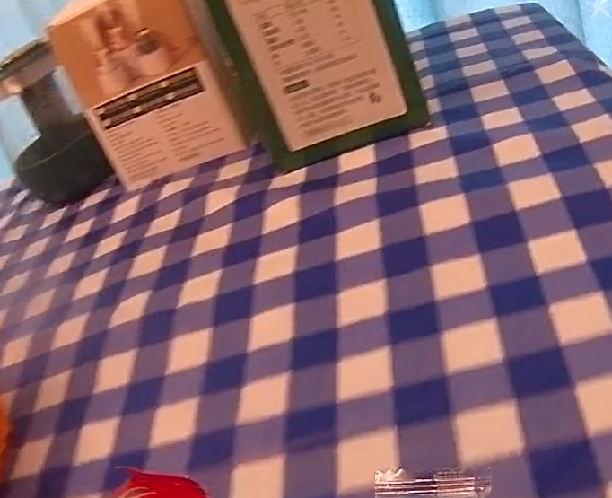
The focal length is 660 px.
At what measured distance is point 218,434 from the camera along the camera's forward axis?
1.114 ft

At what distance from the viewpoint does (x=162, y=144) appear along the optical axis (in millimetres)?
615

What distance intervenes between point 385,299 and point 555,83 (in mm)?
254

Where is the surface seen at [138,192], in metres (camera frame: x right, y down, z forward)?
(-0.159, -0.057, 0.626)

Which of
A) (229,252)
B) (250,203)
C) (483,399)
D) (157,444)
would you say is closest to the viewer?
(483,399)

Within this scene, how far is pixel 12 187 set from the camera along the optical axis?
2.772 feet

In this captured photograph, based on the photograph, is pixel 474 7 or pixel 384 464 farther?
pixel 474 7

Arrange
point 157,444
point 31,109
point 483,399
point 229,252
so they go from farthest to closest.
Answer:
1. point 31,109
2. point 229,252
3. point 157,444
4. point 483,399

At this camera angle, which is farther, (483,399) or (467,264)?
(467,264)

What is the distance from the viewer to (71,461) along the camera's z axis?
371 mm

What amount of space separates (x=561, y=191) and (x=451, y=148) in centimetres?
10.4

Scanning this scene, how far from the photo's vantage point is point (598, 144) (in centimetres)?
40.5

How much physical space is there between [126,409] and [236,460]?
0.324 ft

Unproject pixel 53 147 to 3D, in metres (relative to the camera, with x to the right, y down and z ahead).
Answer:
(-0.268, -0.113, 0.672)

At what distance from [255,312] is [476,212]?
146 millimetres

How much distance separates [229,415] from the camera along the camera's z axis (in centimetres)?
34.8

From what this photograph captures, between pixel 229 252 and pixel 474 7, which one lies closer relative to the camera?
pixel 229 252

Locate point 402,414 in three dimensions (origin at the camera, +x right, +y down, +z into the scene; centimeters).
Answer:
(4.4, 7.6, 30.2)

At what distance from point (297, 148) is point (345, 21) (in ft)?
0.351

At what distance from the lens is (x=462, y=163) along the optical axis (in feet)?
1.464

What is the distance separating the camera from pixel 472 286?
1.152 feet

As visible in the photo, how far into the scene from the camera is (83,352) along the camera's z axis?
0.451m

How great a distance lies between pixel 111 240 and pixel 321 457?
1.118ft
